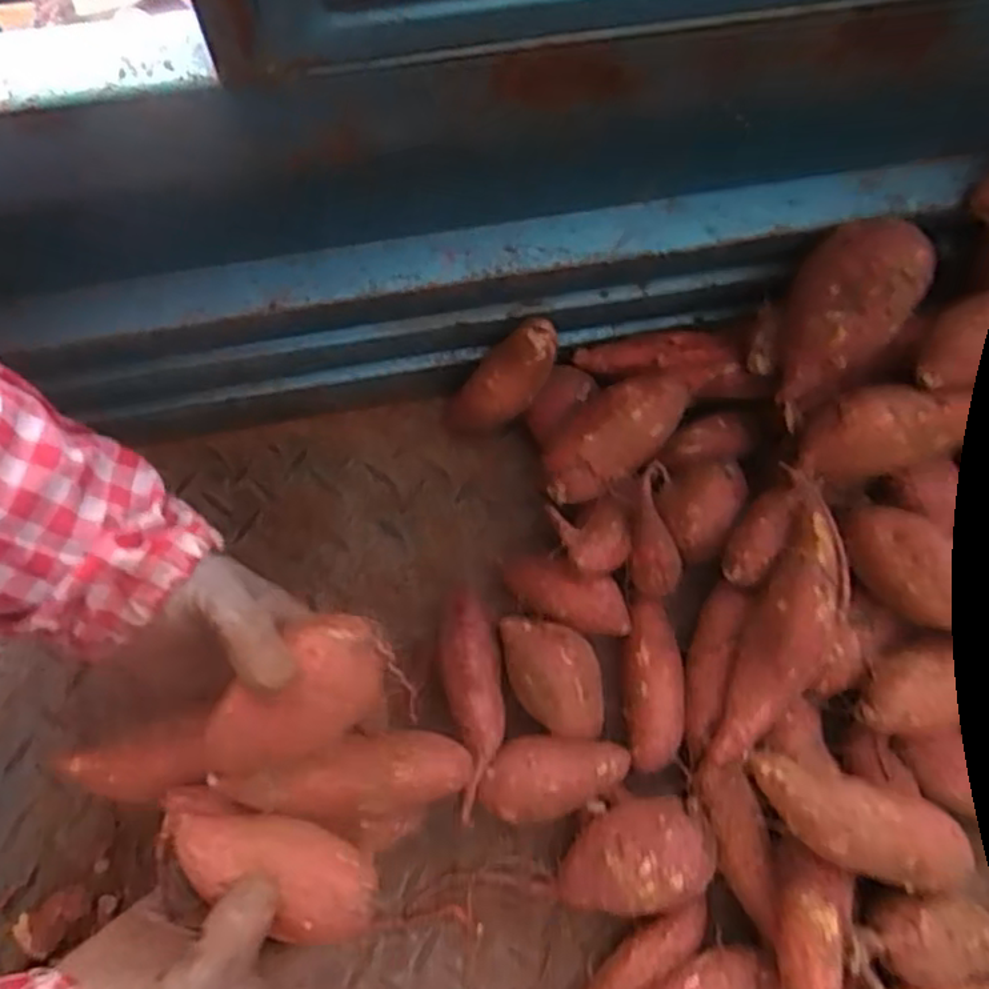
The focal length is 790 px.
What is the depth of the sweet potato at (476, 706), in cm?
49.0
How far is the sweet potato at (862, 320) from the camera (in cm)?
47.2
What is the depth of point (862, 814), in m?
0.415
